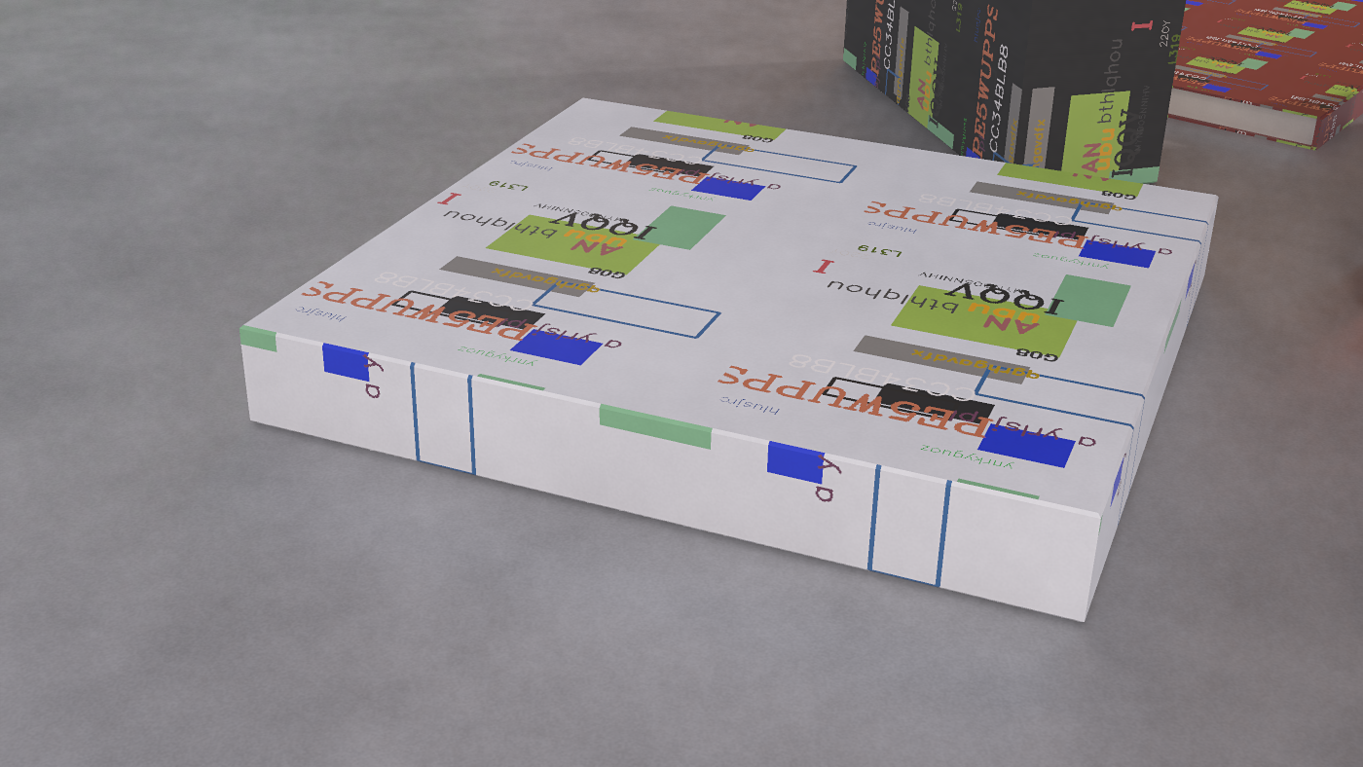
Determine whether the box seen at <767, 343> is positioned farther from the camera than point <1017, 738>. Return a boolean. True
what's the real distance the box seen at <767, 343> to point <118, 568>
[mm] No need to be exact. 164 mm.
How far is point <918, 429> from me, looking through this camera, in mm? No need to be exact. 384 mm.
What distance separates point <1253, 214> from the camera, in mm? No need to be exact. 579 mm.
